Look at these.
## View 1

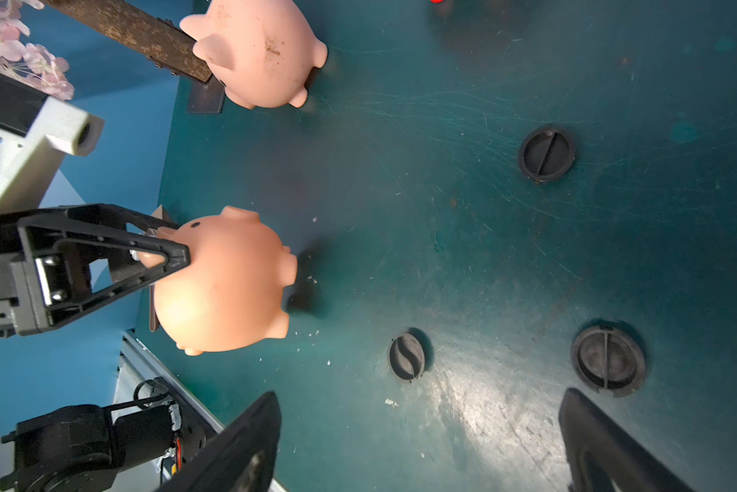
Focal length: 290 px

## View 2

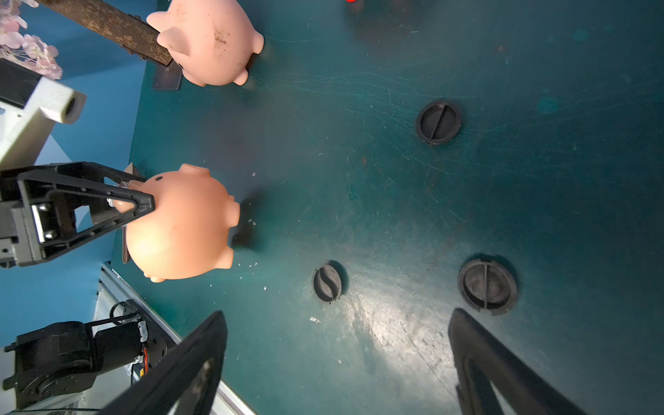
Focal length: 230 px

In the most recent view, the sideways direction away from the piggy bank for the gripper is right.
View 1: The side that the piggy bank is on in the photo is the left.
